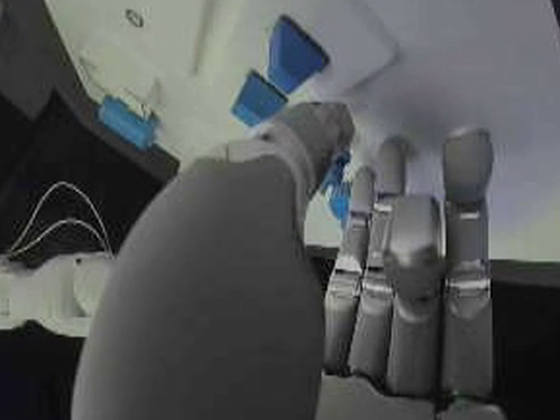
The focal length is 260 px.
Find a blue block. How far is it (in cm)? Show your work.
Position in the image: (295, 57)
Edges: (267, 77), (307, 37)
Span in pixels = sqrt((307 - 267)**2 + (77 - 37)**2) = 57 px
Actual span ~ 2.0 cm
Depth = focal length * actual span / span in pixels = 260 * 2.0 / 57 = 9.1 cm
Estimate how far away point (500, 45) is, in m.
0.06
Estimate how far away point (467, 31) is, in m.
0.07
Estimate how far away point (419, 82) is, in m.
0.09
